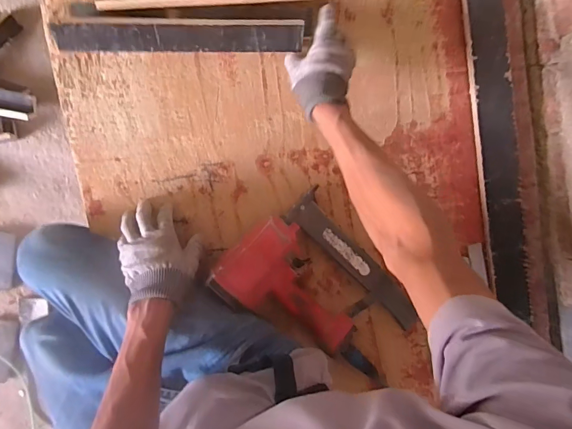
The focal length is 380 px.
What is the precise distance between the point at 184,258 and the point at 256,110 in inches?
10.74

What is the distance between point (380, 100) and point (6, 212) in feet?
4.043

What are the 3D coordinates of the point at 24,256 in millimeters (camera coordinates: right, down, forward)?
(-399, 65, 585)

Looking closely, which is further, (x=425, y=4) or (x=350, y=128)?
(x=425, y=4)

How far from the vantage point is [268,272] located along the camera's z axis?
1.984 feet

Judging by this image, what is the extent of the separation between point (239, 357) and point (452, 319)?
353mm

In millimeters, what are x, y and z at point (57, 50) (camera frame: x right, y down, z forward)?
(-358, -257, 600)

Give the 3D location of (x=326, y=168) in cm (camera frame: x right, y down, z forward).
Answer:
(7.1, -8.1, 66.8)

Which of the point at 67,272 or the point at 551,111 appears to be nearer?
the point at 67,272

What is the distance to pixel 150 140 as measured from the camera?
24.73 inches

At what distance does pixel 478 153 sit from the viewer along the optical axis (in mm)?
702

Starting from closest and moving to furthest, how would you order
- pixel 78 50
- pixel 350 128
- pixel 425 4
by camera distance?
pixel 350 128 < pixel 78 50 < pixel 425 4

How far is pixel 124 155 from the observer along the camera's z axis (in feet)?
2.065

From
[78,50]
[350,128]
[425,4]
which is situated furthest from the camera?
[425,4]

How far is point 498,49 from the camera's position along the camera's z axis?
687mm

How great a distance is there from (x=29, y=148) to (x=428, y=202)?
3.940 feet

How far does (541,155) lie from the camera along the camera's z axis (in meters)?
0.757

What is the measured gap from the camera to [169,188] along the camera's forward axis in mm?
639

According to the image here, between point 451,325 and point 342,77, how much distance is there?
1.304ft

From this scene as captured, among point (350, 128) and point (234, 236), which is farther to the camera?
point (234, 236)

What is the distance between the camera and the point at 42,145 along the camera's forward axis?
4.015ft

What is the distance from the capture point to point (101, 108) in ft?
2.033

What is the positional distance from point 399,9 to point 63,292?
710 millimetres
